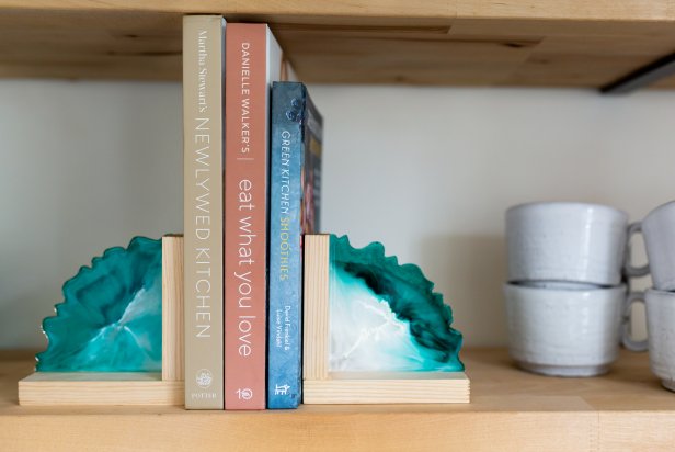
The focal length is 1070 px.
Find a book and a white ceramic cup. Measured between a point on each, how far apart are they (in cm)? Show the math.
Book: pixel (203, 210), depth ≈ 70.3 cm
White ceramic cup: pixel (563, 328), depth ≈ 79.3 cm
Difference across the image ≈ 27.0 cm
Depth difference = 79.3 - 70.3 = 9.0 cm
Total distance = sqrt(difference across the image^2 + depth difference^2) = sqrt(27.0^2 + 9.0^2) = 28.5 cm
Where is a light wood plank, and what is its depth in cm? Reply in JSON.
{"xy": [98, 390], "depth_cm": 71.8}
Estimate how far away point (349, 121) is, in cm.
93.4
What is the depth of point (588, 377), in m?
0.802
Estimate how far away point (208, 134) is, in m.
0.701
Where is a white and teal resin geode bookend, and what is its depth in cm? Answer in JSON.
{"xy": [375, 329], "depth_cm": 75.1}
